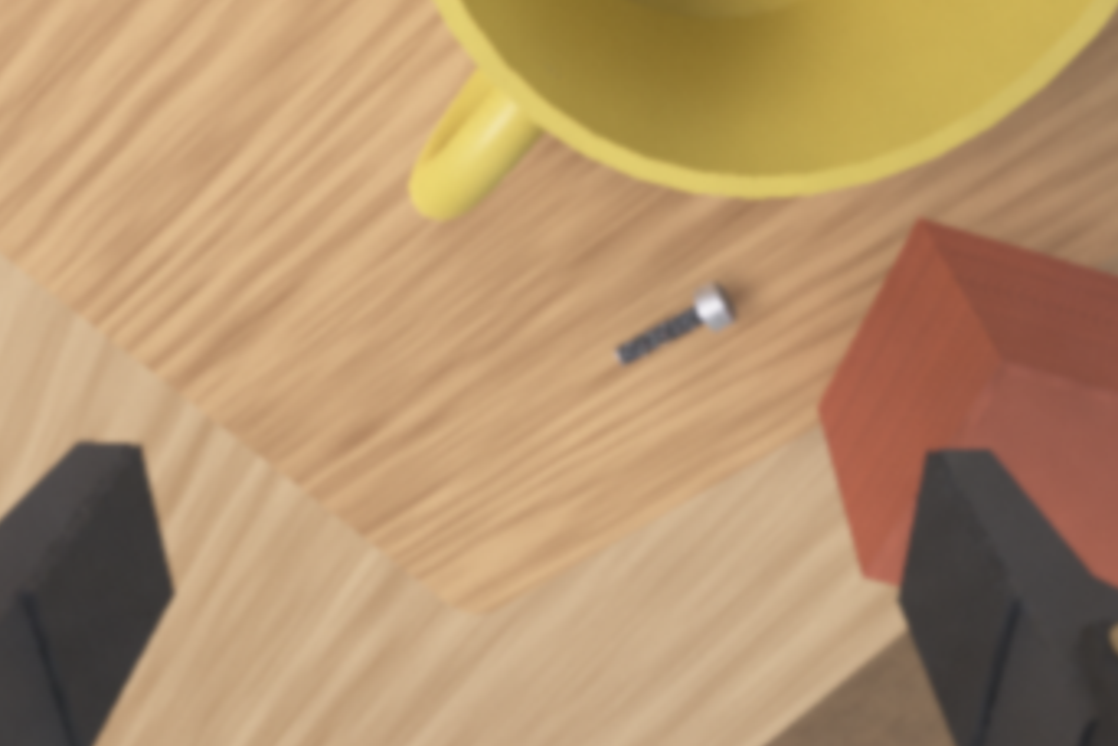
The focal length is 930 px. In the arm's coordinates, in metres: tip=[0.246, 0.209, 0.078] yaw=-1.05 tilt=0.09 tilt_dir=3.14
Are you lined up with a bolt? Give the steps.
Bolt: pixel (681, 322)
Spot straight below the gripper: (586, 117)
Error right in the image ≈ 0.023 m
Error up in the image ≈ -0.049 m
Image right, in the arm's axes = (cos(yaw), sin(yaw)) = (cos(-1.05), sin(-1.05)) = (0.498, -0.867)
Image up, in the arm's axes = (-sin(yaw), cos(yaw)) = (0.867, 0.498)
Move = error right · image right + error up · image up = 0.023 · (0.498, -0.867) + (-0.049) · (0.867, 0.498) = (-0.031, -0.044) m
Target = tip + move = (0.246, 0.209) + (-0.031, -0.044) = (0.215, 0.165) m
Length of the move = √((-0.031)² + (-0.044)²) = 0.054 m
Lined up (within 0.02 m)? 0.054 ≥ 0.02, so no
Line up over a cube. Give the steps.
Cube: pixel (1044, 404)
Spot straight below the gripper: (586, 117)
Error right in the image ≈ 0.086 m
Error up in the image ≈ -0.030 m
Image right, in the arm's axes = (cos(yaw), sin(yaw)) = (cos(-1.05), sin(-1.05)) = (0.498, -0.867)
Image up, in the arm's axes = (-sin(yaw), cos(yaw)) = (0.867, 0.498)
Move = error right · image right + error up · image up = 0.086 · (0.498, -0.867) + (-0.030) · (0.867, 0.498) = (0.017, -0.090) m
Target = tip + move = (0.246, 0.209) + (0.017, -0.090) = (0.263, 0.119) m
Length of the move = √(0.017² + (-0.090)²) = 0.092 m
Lined up already (within 0.02 m)? 0.092 ≥ 0.02, so no
